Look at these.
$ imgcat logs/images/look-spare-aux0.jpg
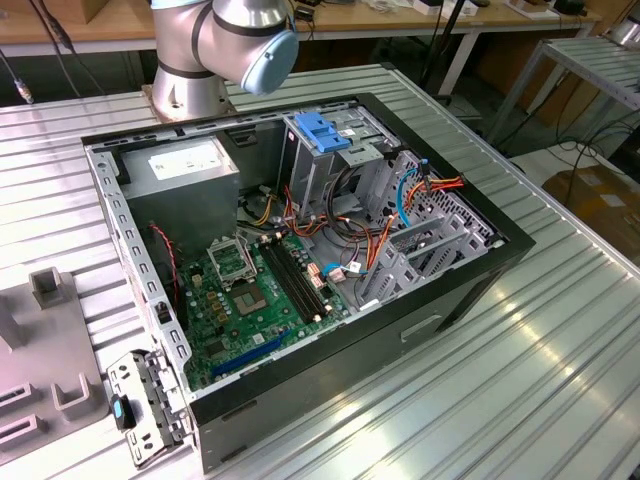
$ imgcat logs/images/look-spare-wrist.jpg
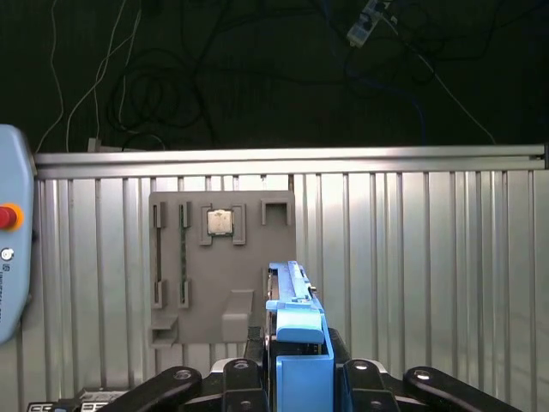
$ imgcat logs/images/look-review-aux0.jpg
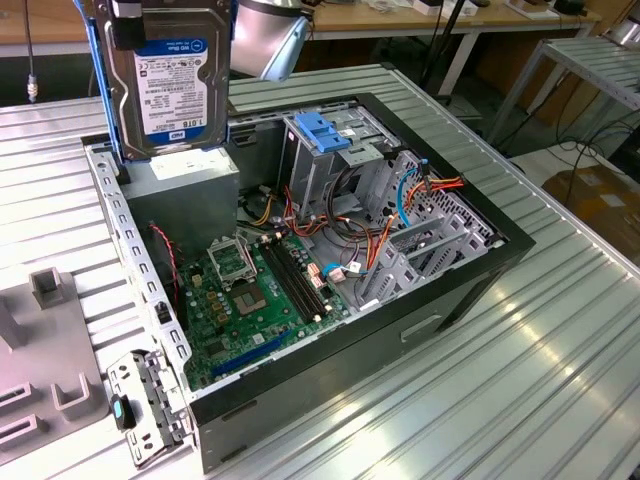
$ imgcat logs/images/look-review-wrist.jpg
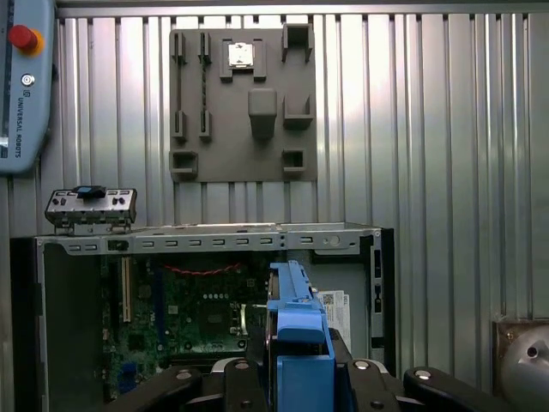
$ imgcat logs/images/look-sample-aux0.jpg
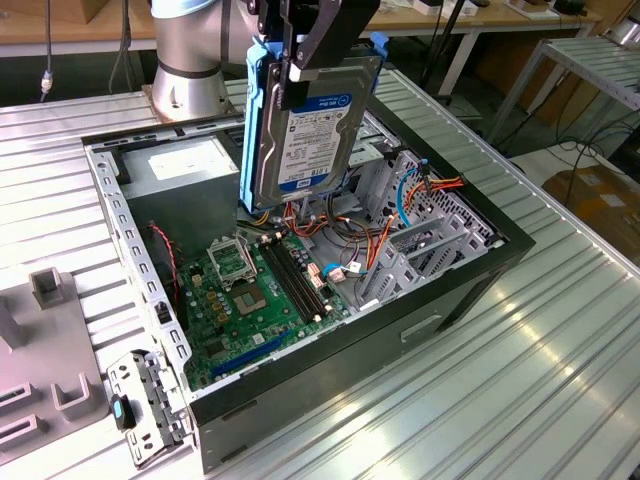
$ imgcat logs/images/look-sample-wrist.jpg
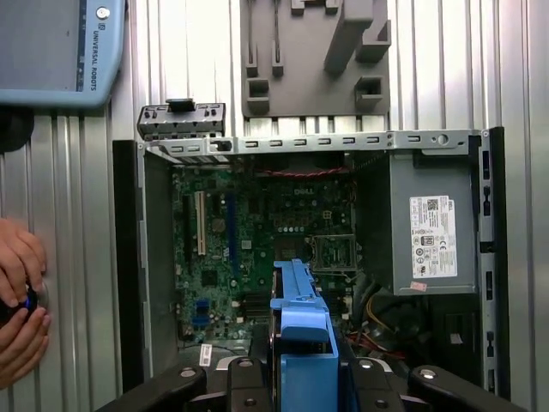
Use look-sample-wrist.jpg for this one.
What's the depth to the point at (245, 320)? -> Approximately 1.5 ft.
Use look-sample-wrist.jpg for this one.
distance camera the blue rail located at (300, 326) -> Approximately 0.4 ft.
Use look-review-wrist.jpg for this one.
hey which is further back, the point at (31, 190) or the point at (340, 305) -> The point at (31, 190).
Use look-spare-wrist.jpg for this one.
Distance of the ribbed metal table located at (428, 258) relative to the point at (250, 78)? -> Approximately 3.5 ft.
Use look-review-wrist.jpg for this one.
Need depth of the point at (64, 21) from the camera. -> Approximately 1.6 ft.
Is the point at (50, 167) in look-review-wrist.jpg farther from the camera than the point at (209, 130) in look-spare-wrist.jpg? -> No.
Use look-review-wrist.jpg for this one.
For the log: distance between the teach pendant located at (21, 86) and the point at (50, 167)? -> Approximately 0.4 ft.
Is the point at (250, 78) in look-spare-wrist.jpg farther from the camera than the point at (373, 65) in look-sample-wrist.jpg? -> Yes.
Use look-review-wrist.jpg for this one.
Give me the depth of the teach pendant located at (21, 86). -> Approximately 1.5 ft.
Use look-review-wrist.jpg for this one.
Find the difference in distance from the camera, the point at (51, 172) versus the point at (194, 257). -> Approximately 0.5 ft.
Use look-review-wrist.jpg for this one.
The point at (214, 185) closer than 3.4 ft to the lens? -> Yes.
